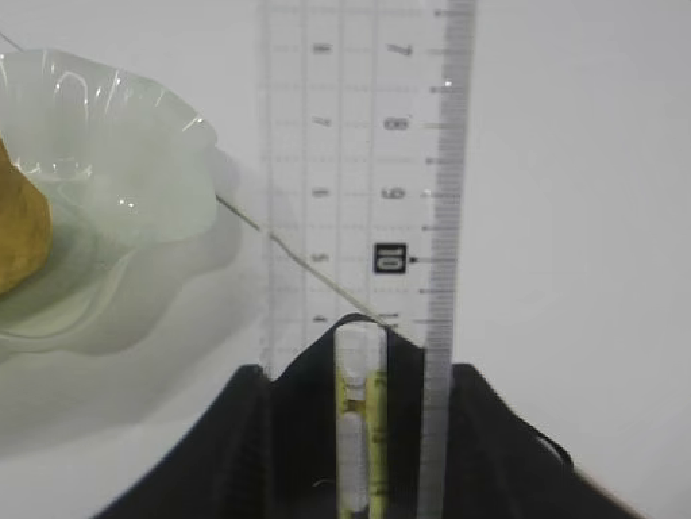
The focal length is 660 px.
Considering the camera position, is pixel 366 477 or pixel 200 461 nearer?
pixel 200 461

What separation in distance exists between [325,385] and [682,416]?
26.1 cm

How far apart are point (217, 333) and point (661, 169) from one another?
321 millimetres

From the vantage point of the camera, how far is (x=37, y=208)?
30.8cm

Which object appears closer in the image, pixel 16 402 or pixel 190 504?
pixel 190 504

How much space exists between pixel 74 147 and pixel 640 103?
0.412 meters

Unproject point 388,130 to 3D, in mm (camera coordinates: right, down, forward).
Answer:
(6, -19, 96)

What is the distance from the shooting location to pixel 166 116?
0.365 m

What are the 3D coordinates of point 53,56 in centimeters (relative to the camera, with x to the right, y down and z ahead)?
(-16.8, -11.7, 38.5)

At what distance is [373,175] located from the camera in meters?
0.097

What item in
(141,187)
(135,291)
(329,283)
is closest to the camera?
(329,283)

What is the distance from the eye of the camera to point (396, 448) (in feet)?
0.350

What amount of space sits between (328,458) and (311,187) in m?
0.043

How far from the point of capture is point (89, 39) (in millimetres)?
511

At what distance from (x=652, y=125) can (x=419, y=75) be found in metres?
0.461

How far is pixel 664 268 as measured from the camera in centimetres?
37.7

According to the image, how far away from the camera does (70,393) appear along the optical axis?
0.288 meters

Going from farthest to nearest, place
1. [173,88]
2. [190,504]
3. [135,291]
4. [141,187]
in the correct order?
[173,88]
[141,187]
[135,291]
[190,504]

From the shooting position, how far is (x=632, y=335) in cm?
33.9

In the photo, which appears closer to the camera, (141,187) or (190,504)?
(190,504)

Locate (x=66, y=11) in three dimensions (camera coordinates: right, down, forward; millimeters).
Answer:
(-227, -202, 544)

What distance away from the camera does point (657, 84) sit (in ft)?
1.773

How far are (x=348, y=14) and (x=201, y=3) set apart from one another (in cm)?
53.6
